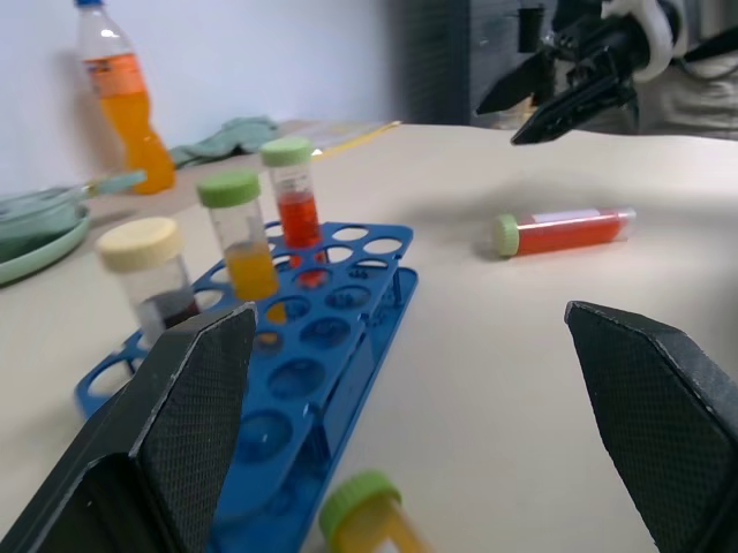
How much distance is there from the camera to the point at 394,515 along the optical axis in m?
0.174

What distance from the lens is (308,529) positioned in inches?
7.72

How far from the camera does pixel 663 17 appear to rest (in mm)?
319

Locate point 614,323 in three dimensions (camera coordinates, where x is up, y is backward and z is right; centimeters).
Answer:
(-0.8, -8.2, 4.4)

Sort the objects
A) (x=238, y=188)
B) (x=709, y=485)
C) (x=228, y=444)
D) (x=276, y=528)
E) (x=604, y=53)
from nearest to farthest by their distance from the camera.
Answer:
(x=709, y=485) < (x=228, y=444) < (x=276, y=528) < (x=238, y=188) < (x=604, y=53)

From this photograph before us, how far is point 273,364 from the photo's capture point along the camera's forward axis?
22.5cm

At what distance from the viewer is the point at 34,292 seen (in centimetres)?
42.8

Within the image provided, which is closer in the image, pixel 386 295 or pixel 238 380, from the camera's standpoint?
pixel 238 380

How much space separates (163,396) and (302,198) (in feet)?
0.882

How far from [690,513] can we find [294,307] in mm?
233

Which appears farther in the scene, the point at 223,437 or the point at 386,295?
the point at 386,295

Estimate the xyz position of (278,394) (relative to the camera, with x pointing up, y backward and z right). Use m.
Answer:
(-0.053, -0.209, -0.042)

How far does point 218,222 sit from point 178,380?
202 mm

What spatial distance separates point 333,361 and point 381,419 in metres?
0.049

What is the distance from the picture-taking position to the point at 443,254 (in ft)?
1.289

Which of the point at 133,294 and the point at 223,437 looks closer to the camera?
the point at 223,437

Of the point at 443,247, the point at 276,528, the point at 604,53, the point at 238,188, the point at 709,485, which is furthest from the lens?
the point at 443,247

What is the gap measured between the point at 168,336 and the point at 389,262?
0.764ft

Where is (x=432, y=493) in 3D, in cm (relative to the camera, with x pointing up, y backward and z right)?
(-9.7, -20.5, 2.8)

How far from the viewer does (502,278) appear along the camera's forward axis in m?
0.352

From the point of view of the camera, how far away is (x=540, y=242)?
37.3 cm

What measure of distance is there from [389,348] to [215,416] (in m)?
0.221

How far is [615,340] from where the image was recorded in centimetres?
8.2
